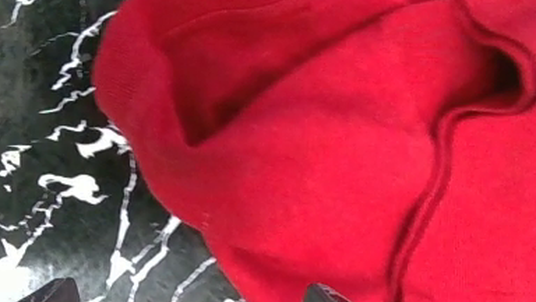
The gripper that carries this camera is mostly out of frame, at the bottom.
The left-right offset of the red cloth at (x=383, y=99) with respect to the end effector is 0.077 metres right.
